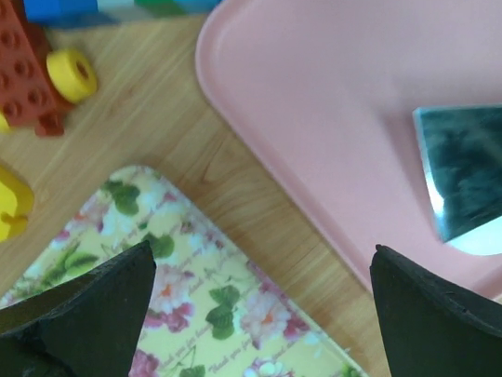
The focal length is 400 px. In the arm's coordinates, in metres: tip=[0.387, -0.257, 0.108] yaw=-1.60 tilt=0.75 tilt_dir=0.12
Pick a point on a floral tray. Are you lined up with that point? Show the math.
Floral tray: pixel (237, 362)
Spot straight below the gripper: (282, 212)
Error right in the image ~ -0.026 m
Error up in the image ~ -0.099 m
Image right, in the arm's axes = (cos(yaw), sin(yaw)) = (cos(-1.60), sin(-1.60)) = (-0.029, -1.000)
Image up, in the arm's axes = (-sin(yaw), cos(yaw)) = (1.000, -0.029)
Move = error right * image right + error up * image up = -0.026 * (-0.029, -1.000) + (-0.099) * (1.000, -0.029) = (-0.098, 0.029) m
Goal = tip + move = (0.387, -0.257) + (-0.098, 0.029) = (0.289, -0.228) m
Distance to move = sqrt((-0.098)**2 + 0.029**2) = 0.102 m
Lined up (within 0.02 m)? 0.102 >= 0.02, so no
